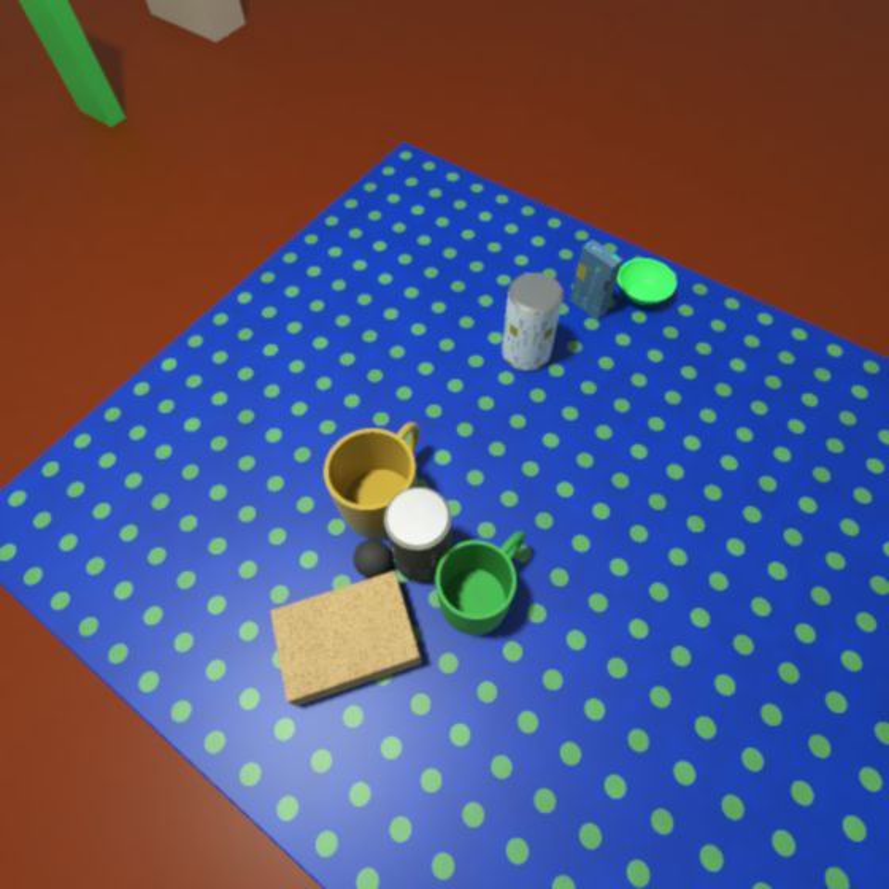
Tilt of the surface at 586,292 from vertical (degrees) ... 0
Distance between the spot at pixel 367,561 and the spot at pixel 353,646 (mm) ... 90
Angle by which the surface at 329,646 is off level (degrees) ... 0
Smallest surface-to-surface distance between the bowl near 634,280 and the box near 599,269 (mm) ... 25
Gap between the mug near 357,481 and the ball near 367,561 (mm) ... 7
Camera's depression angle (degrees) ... 61
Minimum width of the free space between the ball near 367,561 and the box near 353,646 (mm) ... 6
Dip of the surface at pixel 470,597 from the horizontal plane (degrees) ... 0
